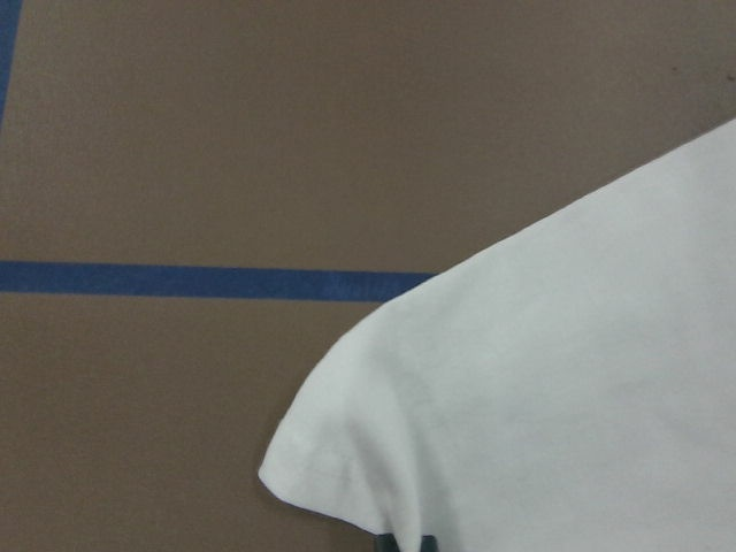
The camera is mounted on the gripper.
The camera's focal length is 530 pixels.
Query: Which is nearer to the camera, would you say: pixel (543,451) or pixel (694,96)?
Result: pixel (543,451)
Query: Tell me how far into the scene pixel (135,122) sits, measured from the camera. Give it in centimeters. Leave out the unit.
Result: 17.9
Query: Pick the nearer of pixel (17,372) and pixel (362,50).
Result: pixel (17,372)
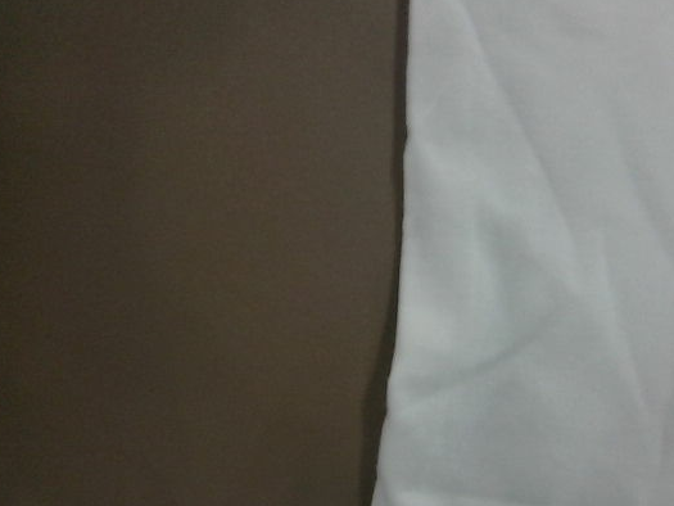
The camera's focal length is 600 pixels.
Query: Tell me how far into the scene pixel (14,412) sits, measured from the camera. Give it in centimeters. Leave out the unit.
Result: 14.0
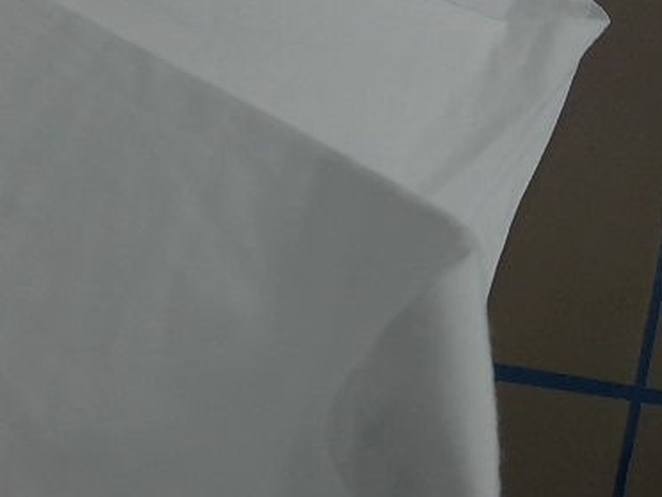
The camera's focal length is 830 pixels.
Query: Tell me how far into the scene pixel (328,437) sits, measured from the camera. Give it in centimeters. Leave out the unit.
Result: 20.9
